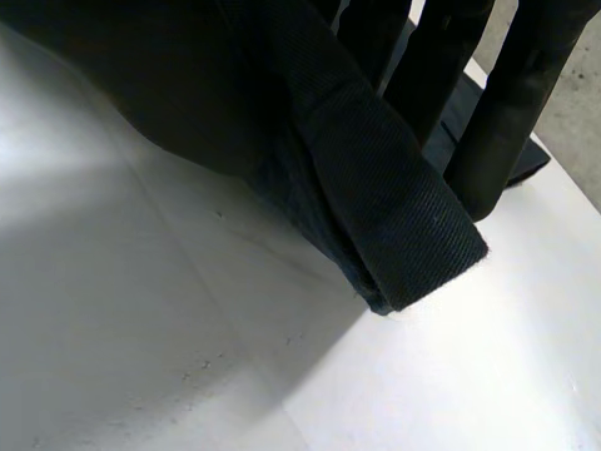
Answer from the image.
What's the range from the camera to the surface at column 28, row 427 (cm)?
roughly 11 centimeters
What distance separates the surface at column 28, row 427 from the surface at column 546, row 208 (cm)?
roughly 43 centimeters
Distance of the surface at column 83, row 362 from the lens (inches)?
roughly 5 inches
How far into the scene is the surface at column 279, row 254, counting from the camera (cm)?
roughly 19 centimeters
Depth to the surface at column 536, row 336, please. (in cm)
roughly 28 centimeters
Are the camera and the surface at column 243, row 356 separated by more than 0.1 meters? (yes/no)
yes
